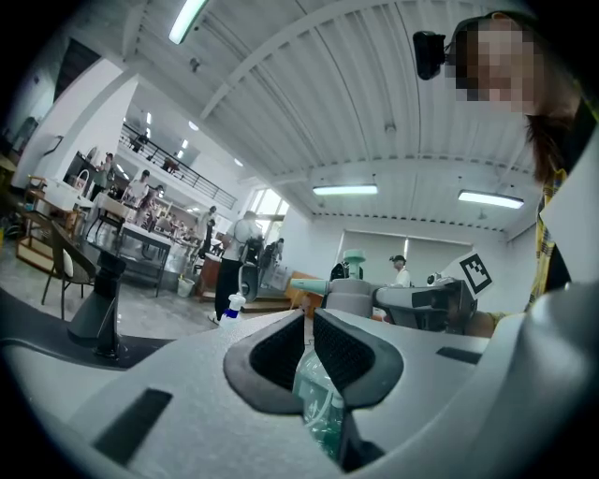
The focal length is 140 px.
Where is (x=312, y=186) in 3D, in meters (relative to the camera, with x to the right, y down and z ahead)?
(0.215, -1.195, 3.119)

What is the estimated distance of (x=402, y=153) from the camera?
1568mm

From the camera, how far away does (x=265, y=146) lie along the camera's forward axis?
2260mm

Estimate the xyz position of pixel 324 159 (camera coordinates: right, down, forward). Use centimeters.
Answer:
(37.1, -136.8, 223.5)

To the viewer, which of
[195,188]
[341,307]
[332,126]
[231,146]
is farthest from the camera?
[195,188]

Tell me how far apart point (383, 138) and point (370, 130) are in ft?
0.70

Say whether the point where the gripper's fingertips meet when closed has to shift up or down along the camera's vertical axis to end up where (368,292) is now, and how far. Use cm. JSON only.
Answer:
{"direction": "down", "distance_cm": 2.4}

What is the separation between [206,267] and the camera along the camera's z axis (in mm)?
2039

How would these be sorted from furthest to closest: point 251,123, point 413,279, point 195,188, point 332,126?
1. point 195,188
2. point 413,279
3. point 251,123
4. point 332,126

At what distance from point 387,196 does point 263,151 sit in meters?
2.63

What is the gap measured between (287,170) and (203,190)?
13.240 feet

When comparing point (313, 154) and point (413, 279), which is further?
point (413, 279)

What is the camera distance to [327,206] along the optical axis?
12.521 ft

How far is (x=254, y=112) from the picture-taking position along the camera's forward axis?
1.60m

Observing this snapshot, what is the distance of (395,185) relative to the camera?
87.14 inches

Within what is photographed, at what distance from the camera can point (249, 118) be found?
1706 mm

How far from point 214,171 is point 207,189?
2.494 feet

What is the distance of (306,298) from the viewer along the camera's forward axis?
3.34 metres

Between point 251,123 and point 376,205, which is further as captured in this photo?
point 376,205

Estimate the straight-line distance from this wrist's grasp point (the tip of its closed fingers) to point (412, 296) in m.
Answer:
0.14

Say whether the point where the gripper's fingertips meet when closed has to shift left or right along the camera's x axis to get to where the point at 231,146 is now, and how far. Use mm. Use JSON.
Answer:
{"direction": "left", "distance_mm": 1281}

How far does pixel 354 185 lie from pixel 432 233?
8.017 feet

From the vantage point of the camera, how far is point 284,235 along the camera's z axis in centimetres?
480.5

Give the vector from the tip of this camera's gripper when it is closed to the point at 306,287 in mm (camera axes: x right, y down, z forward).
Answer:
(-2, 23, 103)

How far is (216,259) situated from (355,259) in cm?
237.3

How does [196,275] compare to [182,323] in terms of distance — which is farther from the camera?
[196,275]

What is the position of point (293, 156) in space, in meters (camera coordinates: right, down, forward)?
(-0.169, -1.492, 2.351)
